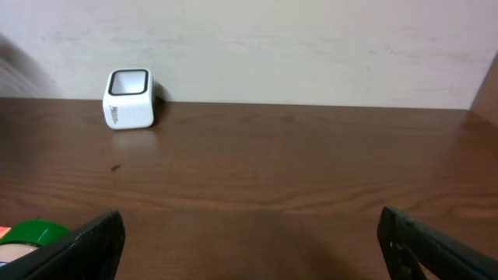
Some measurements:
* **gripper approach distance the green lid at pixel column 36, row 232 (cm):** 8.4
* **fingers-to-green lid at pixel column 36, row 232 vertical offset, gripper frame (cm):** 8.7 down
* **the green lid at pixel column 36, row 232 lateral offset from jaws (cm):** 17.6 to the left
